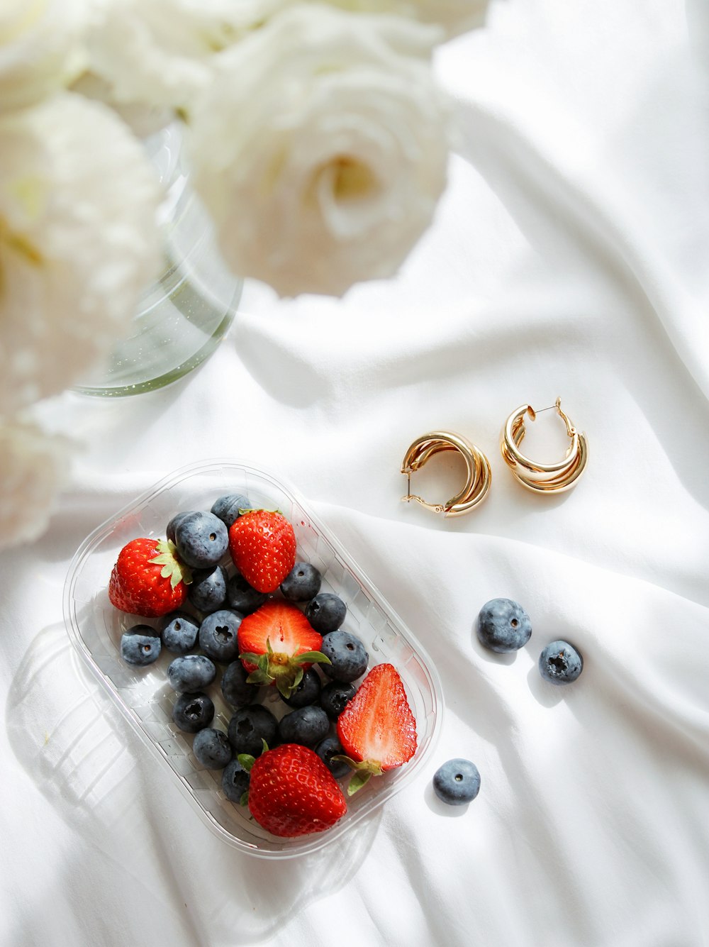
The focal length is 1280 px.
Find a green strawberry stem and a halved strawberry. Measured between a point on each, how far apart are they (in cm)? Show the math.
Green strawberry stem: at (280, 667), depth ≈ 40.3 cm
Halved strawberry: at (377, 726), depth ≈ 40.2 cm
Offset in the image plane ≈ 3.5 cm
Depth offset = 40.3 − 40.2 = 0.1 cm
Distance = √(offset in the image plane² + depth offset²) = √(3.5² + 0.1²) = 3.5 cm
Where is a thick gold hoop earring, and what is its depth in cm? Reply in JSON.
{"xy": [536, 469], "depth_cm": 42.0}
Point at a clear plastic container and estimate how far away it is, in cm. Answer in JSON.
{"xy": [152, 678], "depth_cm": 42.5}
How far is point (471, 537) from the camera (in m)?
0.422
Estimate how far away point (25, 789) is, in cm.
41.9
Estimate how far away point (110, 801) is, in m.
0.416
